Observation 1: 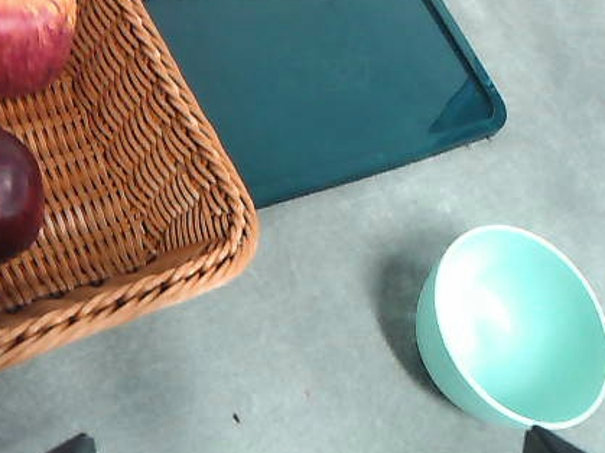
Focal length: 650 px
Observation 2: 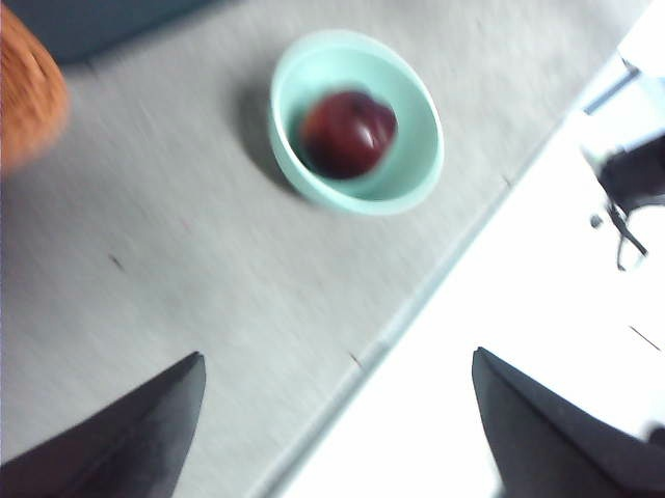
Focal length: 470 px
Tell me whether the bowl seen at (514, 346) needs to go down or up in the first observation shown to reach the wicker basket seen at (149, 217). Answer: up
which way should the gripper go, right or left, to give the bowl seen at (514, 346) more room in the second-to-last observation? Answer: left
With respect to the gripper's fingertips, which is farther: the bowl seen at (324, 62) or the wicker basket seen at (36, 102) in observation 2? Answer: the bowl
